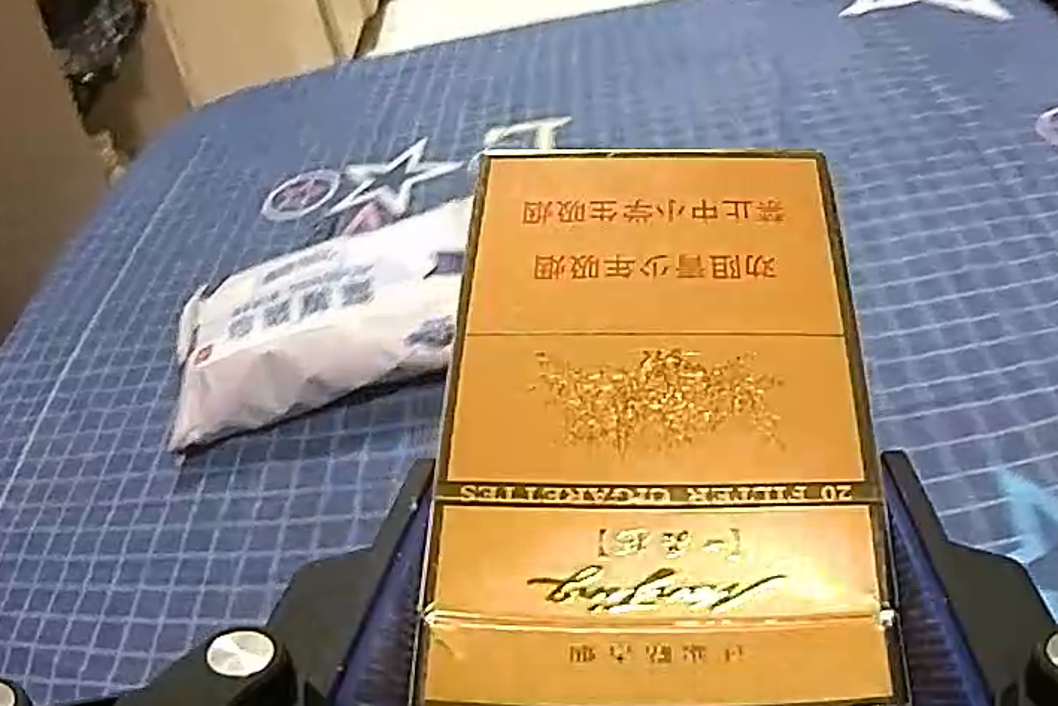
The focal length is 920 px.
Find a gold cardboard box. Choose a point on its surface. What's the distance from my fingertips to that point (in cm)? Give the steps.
Where the fingertips would meet: pixel (655, 468), depth ≈ 13.1 cm
Gold cardboard box: pixel (654, 560), depth ≈ 9.9 cm
Forward = object depth - fingertip depth = 9.9 - 13.1 = -3.2 cm
Right of the fingertips ≈ 0.0 cm
Down from the fingertips ≈ 0.3 cm
Straight-line distance = √(forward² + right² + down²) = √((-3.2)² + 0.0² + 0.3²) = 3.2 cm
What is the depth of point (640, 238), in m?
0.129
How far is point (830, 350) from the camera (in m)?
0.118
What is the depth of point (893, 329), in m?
0.300
